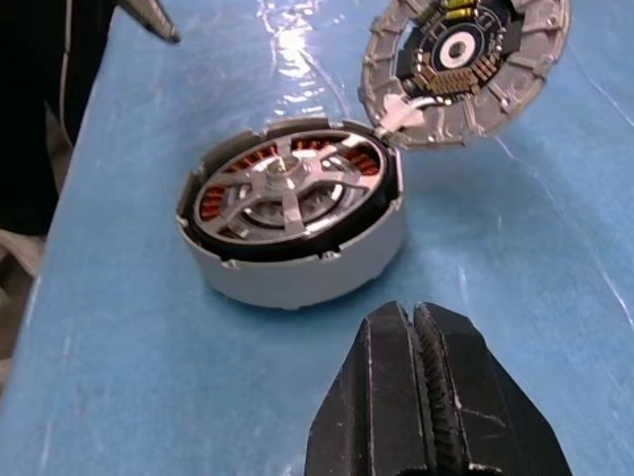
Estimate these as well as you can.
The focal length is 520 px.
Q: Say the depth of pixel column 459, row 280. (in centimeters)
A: Around 20.5 cm.
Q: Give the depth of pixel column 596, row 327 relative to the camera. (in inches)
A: Around 7.2 in.
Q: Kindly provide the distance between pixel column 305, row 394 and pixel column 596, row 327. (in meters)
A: Around 0.107 m.
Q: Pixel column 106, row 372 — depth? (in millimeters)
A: Around 196 mm.
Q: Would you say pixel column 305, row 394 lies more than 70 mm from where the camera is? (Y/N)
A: Y.
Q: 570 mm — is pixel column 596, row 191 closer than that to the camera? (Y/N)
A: Y.
